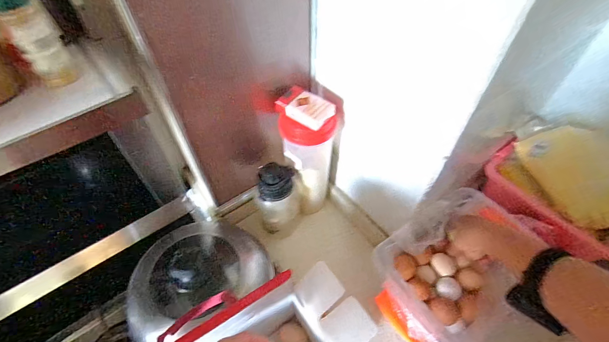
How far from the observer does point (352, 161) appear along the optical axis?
62.9 cm

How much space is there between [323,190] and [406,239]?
220 millimetres

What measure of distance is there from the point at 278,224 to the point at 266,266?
90mm

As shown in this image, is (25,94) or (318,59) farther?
(318,59)

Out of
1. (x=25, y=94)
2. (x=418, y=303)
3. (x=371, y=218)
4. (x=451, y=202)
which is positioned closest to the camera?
(x=25, y=94)

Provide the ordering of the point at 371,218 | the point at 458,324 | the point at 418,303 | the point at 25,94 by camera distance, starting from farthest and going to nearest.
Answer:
the point at 371,218
the point at 458,324
the point at 418,303
the point at 25,94

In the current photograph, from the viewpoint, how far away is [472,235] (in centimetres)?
54.4

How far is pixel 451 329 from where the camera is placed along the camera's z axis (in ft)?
1.640

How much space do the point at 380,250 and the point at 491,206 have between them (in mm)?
238

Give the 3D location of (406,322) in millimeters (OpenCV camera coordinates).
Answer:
(149, 220, 432)

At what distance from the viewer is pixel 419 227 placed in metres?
0.509

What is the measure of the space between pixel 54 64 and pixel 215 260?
380 millimetres

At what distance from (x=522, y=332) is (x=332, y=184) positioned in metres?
0.427

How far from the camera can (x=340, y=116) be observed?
532mm

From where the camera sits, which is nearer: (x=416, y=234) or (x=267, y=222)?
(x=416, y=234)

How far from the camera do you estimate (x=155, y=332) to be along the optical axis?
1.538 feet

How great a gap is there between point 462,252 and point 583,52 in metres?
0.451

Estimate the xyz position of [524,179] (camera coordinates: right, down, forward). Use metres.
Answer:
(0.447, 0.017, 0.601)

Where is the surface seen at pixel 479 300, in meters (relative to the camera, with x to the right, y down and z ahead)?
(0.309, 0.229, 0.523)

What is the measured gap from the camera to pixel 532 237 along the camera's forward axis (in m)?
0.509

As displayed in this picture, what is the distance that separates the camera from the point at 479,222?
54.5 centimetres

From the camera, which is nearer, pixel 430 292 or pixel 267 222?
pixel 430 292

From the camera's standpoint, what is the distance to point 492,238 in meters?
0.531
